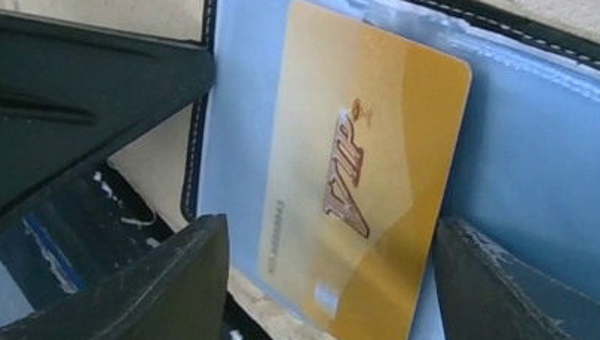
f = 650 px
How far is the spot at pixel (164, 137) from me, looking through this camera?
In this image, the depth of the spot at pixel (164, 137) is roughly 233mm.
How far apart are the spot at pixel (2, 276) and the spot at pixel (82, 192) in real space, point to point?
The actual distance between the spot at pixel (2, 276) and the spot at pixel (82, 192) is close to 116mm.
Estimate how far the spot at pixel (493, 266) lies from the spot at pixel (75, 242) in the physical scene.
A straight line from the spot at pixel (75, 242) to the spot at pixel (493, 266) would be 232mm long.
